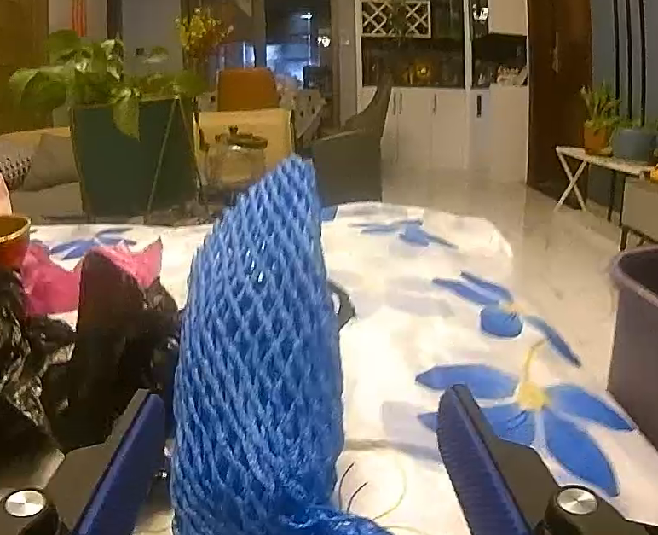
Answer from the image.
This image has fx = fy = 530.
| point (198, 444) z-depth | 0.12 m |
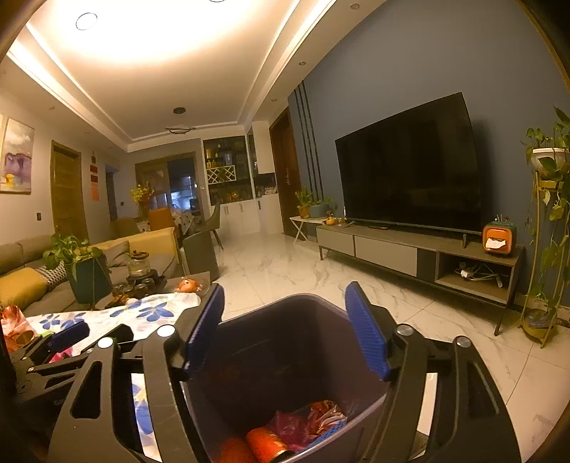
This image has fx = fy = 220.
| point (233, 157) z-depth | 4.78 m |
